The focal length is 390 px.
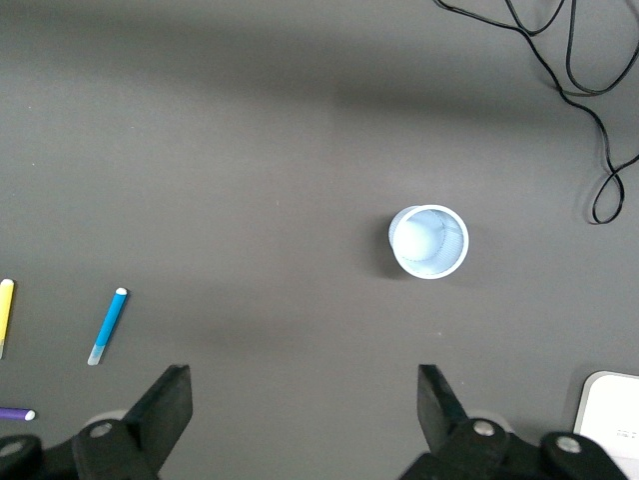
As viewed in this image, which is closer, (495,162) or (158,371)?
(495,162)

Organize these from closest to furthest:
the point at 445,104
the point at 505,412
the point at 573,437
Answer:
1. the point at 573,437
2. the point at 445,104
3. the point at 505,412

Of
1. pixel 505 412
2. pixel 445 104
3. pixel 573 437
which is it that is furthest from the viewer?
pixel 505 412

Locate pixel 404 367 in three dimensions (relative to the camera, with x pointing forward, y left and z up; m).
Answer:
(0.583, -0.125, -0.190)

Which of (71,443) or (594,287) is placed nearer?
(71,443)

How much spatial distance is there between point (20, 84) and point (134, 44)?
182 millimetres

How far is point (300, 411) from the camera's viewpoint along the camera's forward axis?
60.1 centimetres

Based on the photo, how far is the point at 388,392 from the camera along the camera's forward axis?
1.934 ft

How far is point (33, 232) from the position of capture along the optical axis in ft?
1.933

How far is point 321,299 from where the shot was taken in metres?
0.577

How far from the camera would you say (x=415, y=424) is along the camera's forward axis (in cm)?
59.3

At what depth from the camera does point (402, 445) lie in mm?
598

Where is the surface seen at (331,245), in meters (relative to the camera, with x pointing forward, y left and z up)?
(0.567, -0.014, -0.006)

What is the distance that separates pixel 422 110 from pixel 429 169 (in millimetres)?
82

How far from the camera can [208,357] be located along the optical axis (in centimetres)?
59.8

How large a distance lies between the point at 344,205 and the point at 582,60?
378 millimetres

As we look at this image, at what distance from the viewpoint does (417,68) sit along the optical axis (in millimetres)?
533

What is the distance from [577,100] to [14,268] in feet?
2.849

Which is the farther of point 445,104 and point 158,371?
point 158,371

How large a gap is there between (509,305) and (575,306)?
9.5 centimetres

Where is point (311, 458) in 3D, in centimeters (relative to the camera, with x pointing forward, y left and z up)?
(60.9, 1.8, -34.4)

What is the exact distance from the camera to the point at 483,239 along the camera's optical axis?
55.5cm

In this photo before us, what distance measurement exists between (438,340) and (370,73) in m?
0.398
